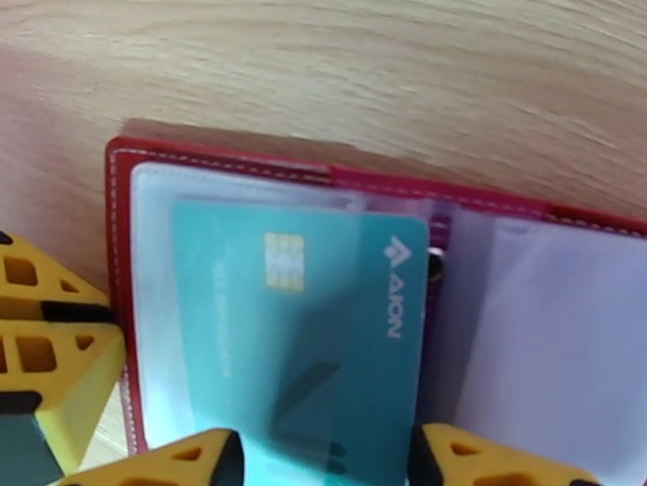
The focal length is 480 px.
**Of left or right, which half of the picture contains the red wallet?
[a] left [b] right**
a

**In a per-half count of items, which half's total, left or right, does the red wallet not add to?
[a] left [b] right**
b

